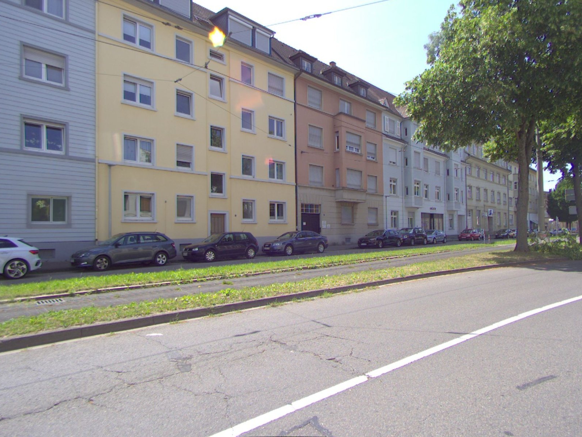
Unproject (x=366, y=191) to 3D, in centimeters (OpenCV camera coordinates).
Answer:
(740, -252, 3528)

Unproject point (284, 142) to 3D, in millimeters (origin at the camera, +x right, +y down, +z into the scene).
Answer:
(-463, -5550, 27442)

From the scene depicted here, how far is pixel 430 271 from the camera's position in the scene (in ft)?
33.1

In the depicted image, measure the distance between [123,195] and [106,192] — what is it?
1.27m

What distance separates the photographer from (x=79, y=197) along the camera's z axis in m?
17.4

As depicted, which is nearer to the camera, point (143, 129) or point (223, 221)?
point (143, 129)

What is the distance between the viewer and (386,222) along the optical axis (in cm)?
3788

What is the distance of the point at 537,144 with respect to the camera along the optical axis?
22587 mm

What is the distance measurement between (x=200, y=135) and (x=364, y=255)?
494 inches

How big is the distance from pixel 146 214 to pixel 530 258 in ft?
60.7

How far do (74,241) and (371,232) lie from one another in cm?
2043

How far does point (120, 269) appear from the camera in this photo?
9.76 m

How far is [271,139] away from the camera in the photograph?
86.7 ft

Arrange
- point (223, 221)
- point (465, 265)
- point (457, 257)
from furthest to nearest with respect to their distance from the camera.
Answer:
1. point (223, 221)
2. point (457, 257)
3. point (465, 265)

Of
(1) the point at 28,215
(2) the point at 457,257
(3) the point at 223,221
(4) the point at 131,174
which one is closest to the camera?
(2) the point at 457,257

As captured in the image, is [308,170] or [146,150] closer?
[146,150]

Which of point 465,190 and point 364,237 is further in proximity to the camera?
point 465,190

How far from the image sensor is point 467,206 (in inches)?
2207

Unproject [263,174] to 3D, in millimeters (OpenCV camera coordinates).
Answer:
(-1949, -3039, 25852)

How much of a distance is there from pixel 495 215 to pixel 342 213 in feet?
153

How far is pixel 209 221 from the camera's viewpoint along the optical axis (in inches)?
906

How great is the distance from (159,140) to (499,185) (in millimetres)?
65980

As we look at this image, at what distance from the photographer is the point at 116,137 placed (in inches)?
734
